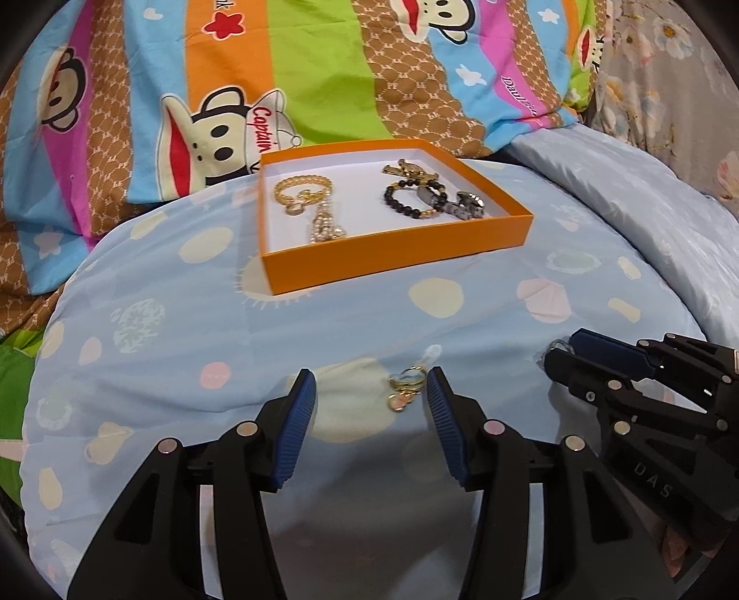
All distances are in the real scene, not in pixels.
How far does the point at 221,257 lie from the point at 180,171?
23.3 cm

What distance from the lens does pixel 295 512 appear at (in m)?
0.092

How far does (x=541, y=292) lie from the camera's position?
17.7cm

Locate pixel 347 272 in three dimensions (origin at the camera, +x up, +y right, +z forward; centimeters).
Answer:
(1.7, -1.3, 17.7)

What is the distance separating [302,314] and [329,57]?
0.400 metres

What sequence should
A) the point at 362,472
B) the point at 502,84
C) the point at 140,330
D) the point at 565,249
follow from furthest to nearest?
1. the point at 502,84
2. the point at 565,249
3. the point at 140,330
4. the point at 362,472

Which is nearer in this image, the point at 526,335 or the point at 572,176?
the point at 526,335

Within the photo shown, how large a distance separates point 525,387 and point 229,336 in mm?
168

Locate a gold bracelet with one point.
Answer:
(300, 189)

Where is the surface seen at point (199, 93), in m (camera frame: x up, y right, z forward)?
(0.285, -0.233, 0.260)

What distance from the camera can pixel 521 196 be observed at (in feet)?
0.928

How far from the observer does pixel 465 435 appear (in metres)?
0.074

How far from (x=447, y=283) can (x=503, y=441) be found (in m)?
0.126

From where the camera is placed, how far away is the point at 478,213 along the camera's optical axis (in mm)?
237

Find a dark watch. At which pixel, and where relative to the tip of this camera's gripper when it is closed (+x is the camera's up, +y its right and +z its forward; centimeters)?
(466, 202), offset (12.3, 8.8, 10.6)

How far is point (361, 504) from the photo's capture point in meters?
0.096

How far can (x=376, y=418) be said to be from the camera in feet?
0.405

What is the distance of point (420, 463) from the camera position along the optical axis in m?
0.108

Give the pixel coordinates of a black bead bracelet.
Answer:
(410, 198)

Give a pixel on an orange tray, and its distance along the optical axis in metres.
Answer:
(402, 258), 0.183 metres

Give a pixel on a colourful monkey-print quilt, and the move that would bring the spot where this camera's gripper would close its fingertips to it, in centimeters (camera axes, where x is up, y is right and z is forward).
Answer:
(276,69), offset (37.1, -13.4, 16.5)

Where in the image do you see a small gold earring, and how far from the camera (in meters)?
(404, 384), 0.133 meters
